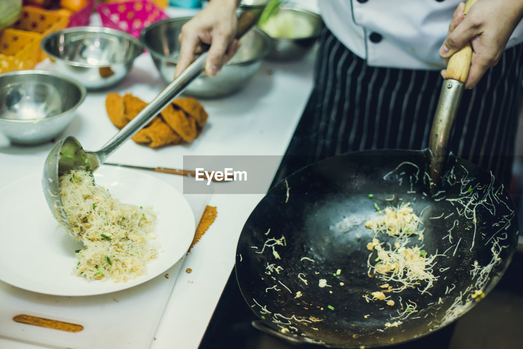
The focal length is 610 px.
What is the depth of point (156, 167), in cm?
97.0
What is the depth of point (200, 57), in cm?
97.9
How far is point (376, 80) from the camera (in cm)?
105.8
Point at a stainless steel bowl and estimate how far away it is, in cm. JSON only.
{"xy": [205, 84], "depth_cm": 111.0}
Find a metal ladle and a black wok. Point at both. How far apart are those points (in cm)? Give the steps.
Metal ladle: pixel (93, 160), depth ≈ 84.7 cm
Black wok: pixel (347, 240), depth ≈ 87.5 cm
Difference in the image plane ≈ 37.5 cm
Depth difference = 87.5 - 84.7 = 2.8 cm
Straight-line distance = √(difference in the image plane² + depth difference²) = √(37.5² + 2.8²) = 37.6 cm
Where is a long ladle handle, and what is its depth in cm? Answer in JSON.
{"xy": [168, 94], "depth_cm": 89.9}
